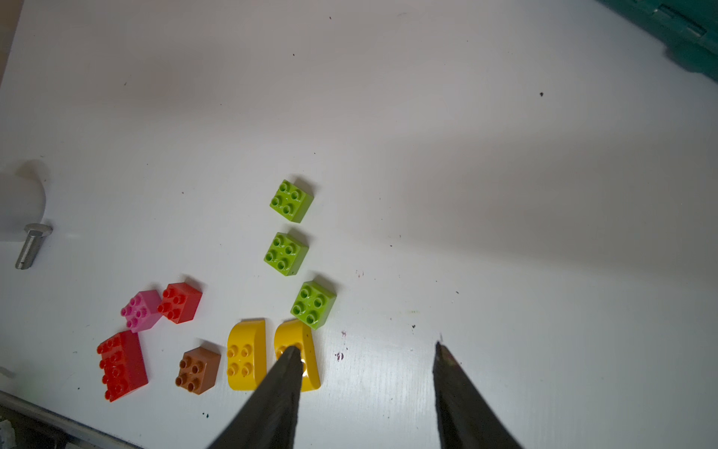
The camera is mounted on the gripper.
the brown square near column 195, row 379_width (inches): 1.5
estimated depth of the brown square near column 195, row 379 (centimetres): 26.1
